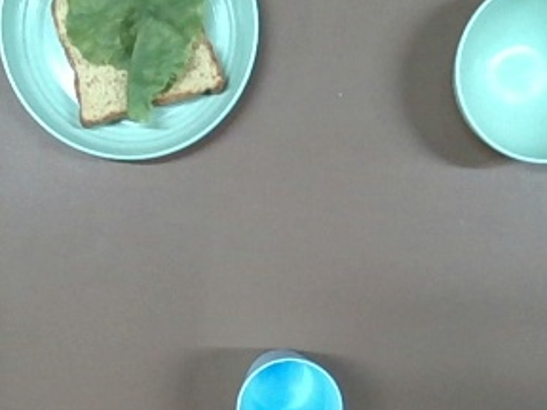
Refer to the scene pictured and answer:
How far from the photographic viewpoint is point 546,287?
0.62m

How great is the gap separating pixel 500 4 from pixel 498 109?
3.05 inches

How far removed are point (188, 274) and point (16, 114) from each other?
18.9cm

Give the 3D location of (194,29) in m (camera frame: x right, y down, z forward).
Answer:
(-0.061, -0.132, 0.575)

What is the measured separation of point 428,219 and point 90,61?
0.968 ft

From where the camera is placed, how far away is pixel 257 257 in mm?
604

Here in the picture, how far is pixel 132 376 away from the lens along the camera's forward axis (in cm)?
59.9

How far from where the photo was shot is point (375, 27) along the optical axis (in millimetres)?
608

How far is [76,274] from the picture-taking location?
59.5 centimetres

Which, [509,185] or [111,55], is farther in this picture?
[509,185]

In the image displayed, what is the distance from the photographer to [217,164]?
0.60 meters

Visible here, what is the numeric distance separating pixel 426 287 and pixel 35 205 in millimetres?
328

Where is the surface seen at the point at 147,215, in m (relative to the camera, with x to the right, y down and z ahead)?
(-0.104, 0.009, 0.598)

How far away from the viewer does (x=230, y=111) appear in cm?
60.4

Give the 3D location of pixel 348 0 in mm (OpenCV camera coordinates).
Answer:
(57, -158, 607)

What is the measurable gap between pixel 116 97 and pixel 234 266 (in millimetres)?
163

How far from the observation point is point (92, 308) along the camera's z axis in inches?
23.47

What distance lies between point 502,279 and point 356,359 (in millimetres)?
137

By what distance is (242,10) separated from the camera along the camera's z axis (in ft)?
1.93
